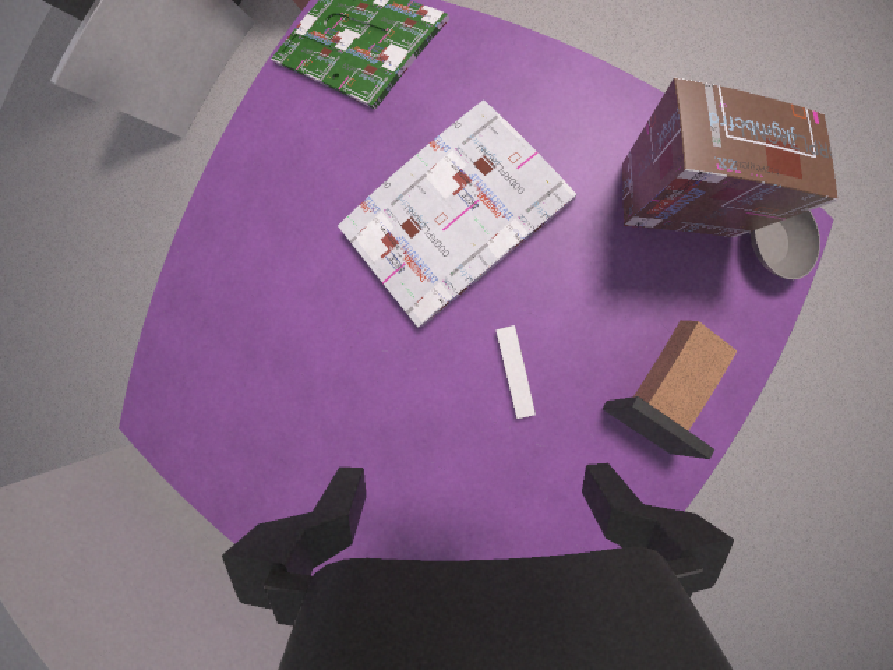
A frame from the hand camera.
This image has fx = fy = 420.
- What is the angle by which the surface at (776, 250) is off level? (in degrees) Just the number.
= 0
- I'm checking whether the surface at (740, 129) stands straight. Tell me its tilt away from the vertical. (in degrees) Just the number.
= 90
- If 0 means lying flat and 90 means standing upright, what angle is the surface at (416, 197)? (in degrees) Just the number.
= 0
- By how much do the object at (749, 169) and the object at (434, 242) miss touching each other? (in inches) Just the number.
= 2.1
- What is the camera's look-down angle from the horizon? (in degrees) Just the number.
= 78
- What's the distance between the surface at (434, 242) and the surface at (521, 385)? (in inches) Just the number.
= 6.7
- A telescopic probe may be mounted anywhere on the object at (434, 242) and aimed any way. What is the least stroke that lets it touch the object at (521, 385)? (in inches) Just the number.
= 2.0
